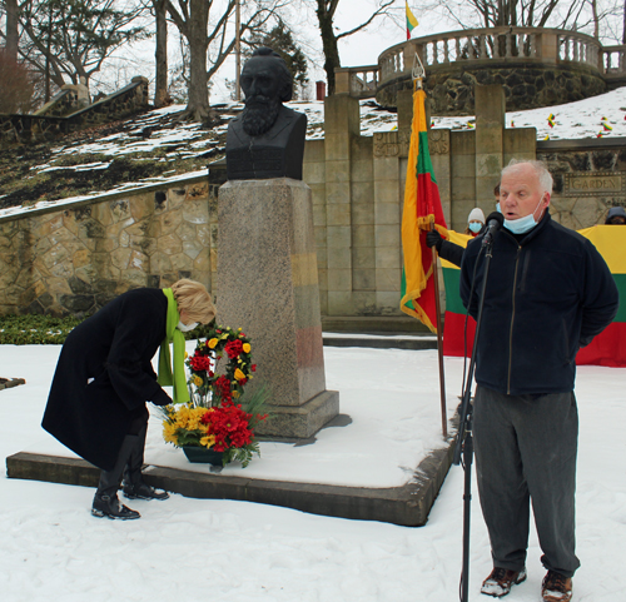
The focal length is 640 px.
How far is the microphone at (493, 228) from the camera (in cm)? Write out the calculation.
Edge pixels: (502, 213), (482, 244)
Actual size parallel to the image plane ≈ 15.1 cm
Size in pixels = √((502 − 482)² + (244 − 213)²) = 37 px
Depth = focal length × actual size / size in pixels = 640 × 15.1 / 37 = 261.2 cm
